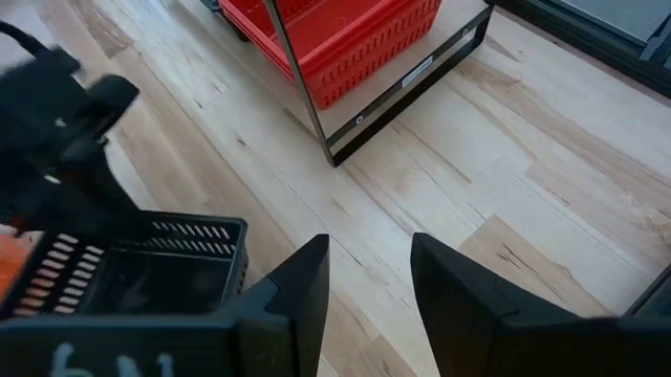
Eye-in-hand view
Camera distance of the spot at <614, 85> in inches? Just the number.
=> 12.2
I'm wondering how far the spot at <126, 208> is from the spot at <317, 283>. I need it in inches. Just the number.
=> 9.3
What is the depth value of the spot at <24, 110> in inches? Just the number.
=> 7.3
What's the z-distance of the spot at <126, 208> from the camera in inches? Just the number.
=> 10.1
